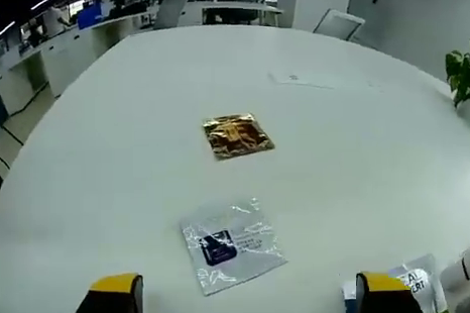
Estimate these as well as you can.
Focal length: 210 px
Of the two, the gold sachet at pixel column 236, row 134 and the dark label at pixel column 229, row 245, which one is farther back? gold sachet
